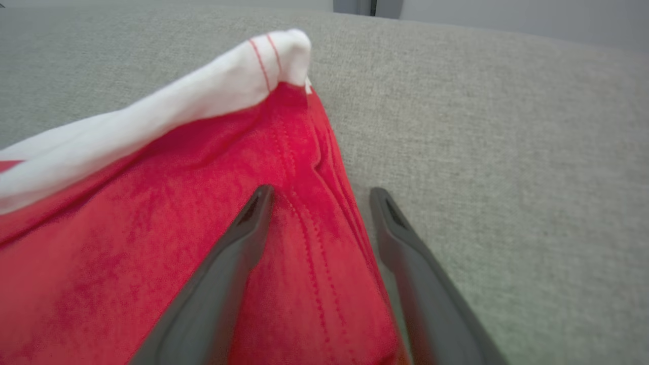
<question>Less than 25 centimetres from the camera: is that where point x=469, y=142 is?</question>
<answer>yes</answer>
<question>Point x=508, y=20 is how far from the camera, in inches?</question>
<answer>Maybe 14.3 inches.</answer>
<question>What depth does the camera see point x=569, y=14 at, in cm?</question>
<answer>Point x=569, y=14 sits about 32.8 centimetres away.</answer>
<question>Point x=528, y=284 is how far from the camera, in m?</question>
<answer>About 0.084 metres from the camera.</answer>
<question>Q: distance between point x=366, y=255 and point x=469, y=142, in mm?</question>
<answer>It comes to 68 millimetres.</answer>
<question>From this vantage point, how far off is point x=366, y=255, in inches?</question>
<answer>Close to 3.4 inches.</answer>
